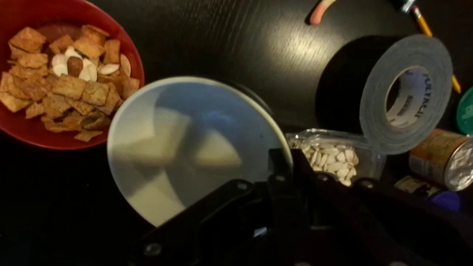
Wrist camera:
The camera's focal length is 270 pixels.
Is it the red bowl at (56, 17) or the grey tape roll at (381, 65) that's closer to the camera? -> The red bowl
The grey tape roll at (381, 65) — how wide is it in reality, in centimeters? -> 12.7 cm
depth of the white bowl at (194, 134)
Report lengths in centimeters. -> 19.8 cm
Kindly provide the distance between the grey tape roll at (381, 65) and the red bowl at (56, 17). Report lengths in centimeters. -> 33.7 cm
